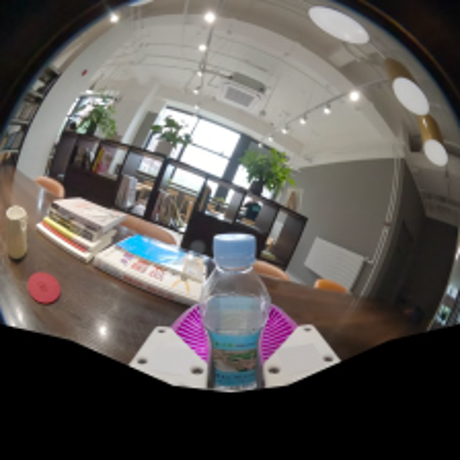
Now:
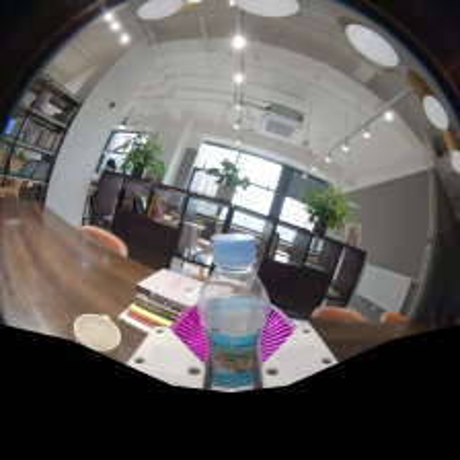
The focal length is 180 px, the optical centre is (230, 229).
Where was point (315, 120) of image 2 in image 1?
[279, 94]
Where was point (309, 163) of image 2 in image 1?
[265, 133]
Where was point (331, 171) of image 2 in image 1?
[290, 145]
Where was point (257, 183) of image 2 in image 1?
[210, 149]
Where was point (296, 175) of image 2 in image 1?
[253, 145]
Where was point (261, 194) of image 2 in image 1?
[215, 160]
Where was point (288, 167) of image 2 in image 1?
[245, 136]
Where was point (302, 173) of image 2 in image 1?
[258, 142]
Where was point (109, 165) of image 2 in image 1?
[71, 127]
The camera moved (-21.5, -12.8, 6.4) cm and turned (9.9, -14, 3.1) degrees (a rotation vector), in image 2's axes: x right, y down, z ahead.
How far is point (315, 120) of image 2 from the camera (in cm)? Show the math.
In image 1: (279, 94)
Lens distortion: too large to triangulate
Estimated depth: about 366.9 cm
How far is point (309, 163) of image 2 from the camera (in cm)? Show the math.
In image 1: (265, 133)
Lens distortion: too large to triangulate
Estimated depth: about 557.9 cm
